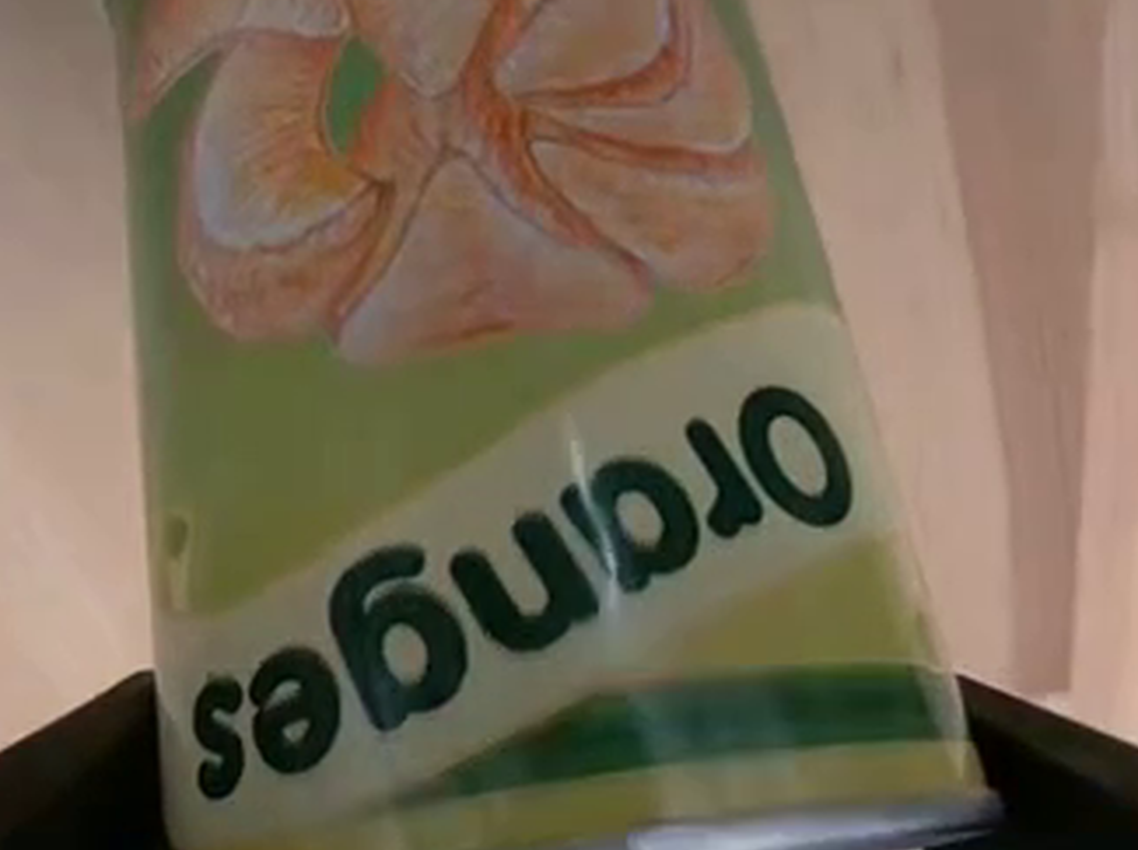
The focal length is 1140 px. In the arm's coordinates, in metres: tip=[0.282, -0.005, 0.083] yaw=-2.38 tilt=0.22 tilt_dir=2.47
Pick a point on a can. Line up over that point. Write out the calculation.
Can: pixel (547, 662)
Going straight down, the gripper lands at: (500, 317)
Offset right in the image ≈ -0.005 m (measured parallel to the ground, though from here the point appears right of the landing spot)
Offset up in the image ≈ 0.027 m (measured parallel to the ground, though from here the point appears below the landing spot)
Image right, in the arm's axes = (cos(yaw), sin(yaw)) = (cos(-2.38), sin(-2.38)) = (-0.724, -0.690)
Image up, in the arm's axes = (-sin(yaw), cos(yaw)) = (0.690, -0.724)
Move = offset right × image right + offset up × image up = -0.005 × (-0.724, -0.690) + 0.027 × (0.690, -0.724) = (0.022, -0.016) m
Target = tip + move = (0.282, -0.005) + (0.022, -0.016) = (0.304, -0.021) m
Length of the move = √(0.022² + (-0.016)²) = 0.027 m
Already lined up (within 0.02 m)? 0.027 ≥ 0.02, so no
